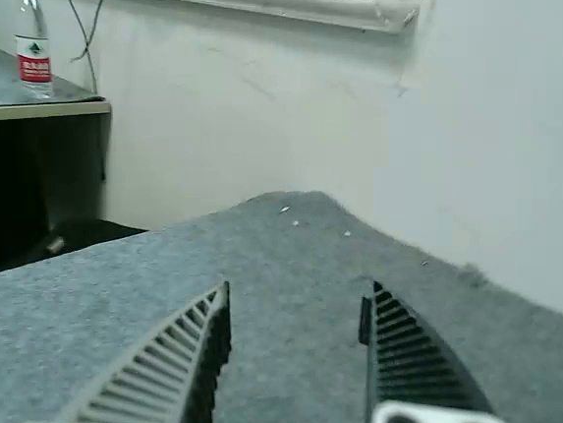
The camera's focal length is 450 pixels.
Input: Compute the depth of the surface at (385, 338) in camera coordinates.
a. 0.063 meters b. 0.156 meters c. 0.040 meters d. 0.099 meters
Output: d.
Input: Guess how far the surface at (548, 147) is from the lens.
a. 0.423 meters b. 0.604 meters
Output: a.
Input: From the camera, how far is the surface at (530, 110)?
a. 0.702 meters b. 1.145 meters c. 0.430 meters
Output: c.
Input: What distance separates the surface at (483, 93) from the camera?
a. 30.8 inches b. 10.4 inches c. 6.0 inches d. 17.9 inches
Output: d.
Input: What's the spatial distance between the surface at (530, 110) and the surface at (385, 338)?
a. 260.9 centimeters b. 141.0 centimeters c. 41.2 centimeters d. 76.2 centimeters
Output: c.
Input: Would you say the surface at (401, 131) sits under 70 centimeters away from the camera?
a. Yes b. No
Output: a.
